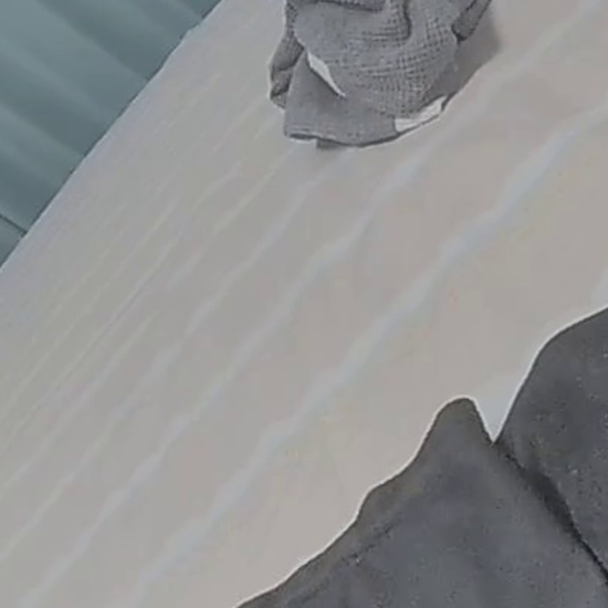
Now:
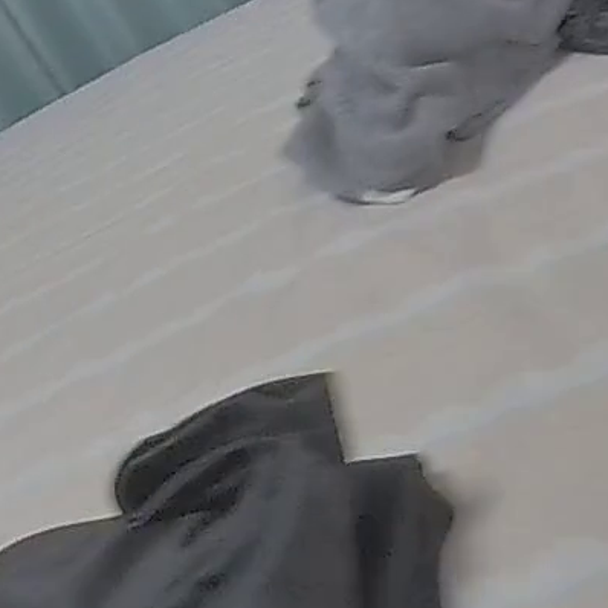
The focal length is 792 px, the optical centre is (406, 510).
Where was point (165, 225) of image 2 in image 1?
[193, 262]
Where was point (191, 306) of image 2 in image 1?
[263, 311]
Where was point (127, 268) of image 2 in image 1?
[174, 316]
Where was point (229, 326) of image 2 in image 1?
[316, 305]
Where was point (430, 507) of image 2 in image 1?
out of view
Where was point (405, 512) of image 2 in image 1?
out of view
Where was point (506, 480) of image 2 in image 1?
out of view
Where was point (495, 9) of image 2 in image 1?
out of view
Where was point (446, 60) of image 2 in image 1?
out of view
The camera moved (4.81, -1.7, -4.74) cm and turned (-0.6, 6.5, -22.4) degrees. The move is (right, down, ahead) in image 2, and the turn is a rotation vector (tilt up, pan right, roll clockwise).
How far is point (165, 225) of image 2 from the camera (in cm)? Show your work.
Match in image 1: (193, 262)
Lens distortion: too large to triangulate
Depth by eye ≈ 51.5 cm
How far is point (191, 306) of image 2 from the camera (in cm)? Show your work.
Match in image 1: (263, 311)
Lens distortion: too large to triangulate
Depth by eye ≈ 41.2 cm
